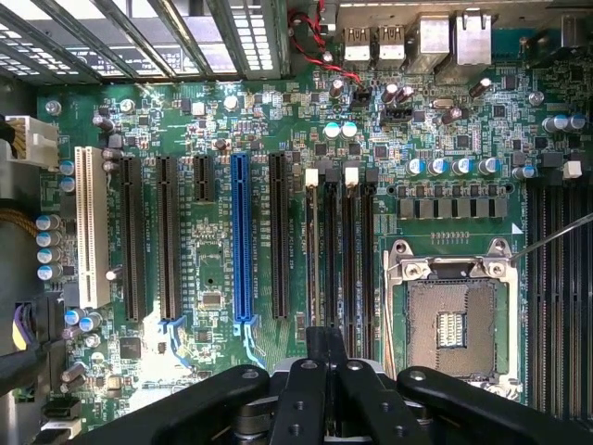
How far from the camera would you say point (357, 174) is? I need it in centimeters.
Around 18.6 cm
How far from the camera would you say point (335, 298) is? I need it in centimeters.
Around 20.4 cm
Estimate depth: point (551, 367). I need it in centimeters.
Around 20.3 cm
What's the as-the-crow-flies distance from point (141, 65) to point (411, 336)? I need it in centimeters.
Around 21.6 cm
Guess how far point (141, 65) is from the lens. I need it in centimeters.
Around 20.4 cm
